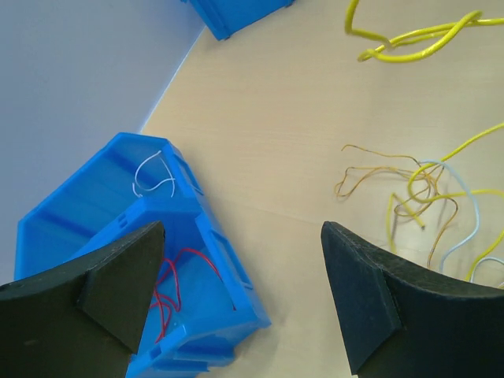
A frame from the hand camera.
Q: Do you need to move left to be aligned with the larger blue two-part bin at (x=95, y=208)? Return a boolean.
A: true
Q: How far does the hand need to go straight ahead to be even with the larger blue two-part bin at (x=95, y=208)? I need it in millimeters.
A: 194
